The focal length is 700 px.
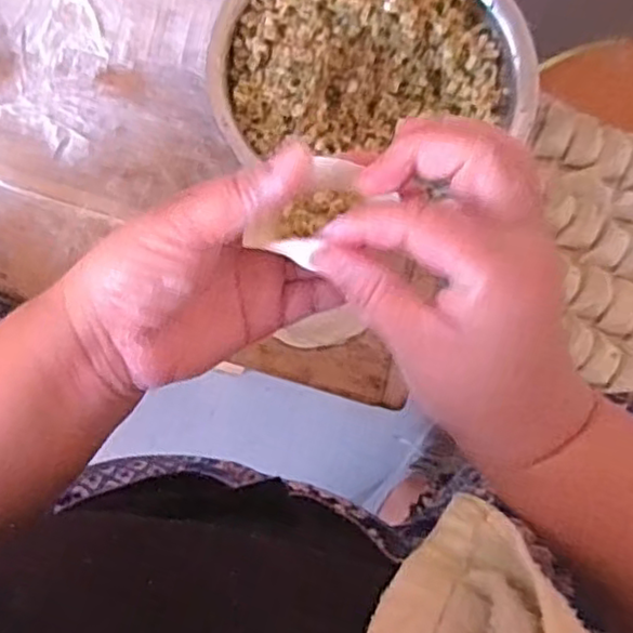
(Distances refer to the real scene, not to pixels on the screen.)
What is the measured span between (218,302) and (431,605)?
14.6cm

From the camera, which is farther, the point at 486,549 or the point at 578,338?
the point at 578,338

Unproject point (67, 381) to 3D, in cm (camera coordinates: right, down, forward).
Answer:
(-10.6, 2.7, 28.2)

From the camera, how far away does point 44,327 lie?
0.918ft

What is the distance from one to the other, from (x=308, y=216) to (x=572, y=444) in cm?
14.0

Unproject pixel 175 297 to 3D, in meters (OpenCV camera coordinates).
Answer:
(-0.059, -0.008, 0.281)

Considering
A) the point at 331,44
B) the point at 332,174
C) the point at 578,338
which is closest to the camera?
the point at 332,174

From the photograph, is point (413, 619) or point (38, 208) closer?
point (413, 619)

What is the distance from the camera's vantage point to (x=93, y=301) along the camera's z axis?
0.916 feet

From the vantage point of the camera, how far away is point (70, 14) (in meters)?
0.618

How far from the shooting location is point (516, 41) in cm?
61.4

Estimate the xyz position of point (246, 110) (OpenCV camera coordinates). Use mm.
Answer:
(-61, -167, 569)

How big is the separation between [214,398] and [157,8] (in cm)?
46.2

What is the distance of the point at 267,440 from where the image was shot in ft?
2.956

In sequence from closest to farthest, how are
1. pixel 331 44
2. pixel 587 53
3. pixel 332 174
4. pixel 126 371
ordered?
pixel 126 371 → pixel 332 174 → pixel 331 44 → pixel 587 53

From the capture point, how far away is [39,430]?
0.280 meters

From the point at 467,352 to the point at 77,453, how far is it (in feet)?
0.559

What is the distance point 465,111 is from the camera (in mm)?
628

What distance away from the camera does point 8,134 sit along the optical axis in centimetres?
58.4

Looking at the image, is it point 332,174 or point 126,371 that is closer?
point 126,371

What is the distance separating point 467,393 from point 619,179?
2.017ft

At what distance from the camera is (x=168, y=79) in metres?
0.633

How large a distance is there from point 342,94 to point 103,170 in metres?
0.216
